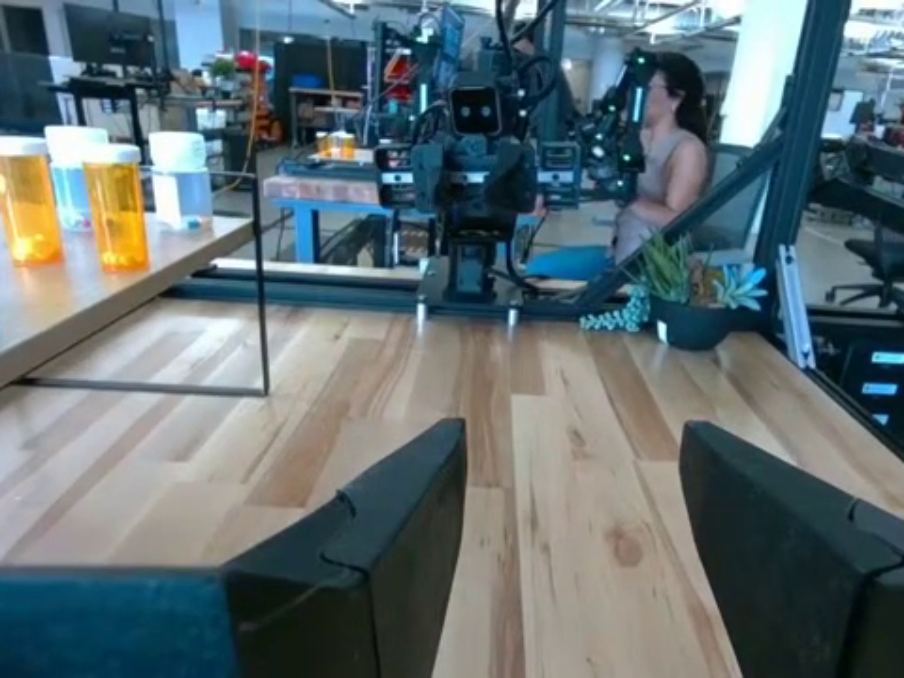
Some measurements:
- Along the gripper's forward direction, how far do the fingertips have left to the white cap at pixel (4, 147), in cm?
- 21.3 centimetres
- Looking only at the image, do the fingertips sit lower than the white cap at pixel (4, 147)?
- yes
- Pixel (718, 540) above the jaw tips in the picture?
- no
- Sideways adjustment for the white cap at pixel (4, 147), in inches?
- left: 10.6 inches
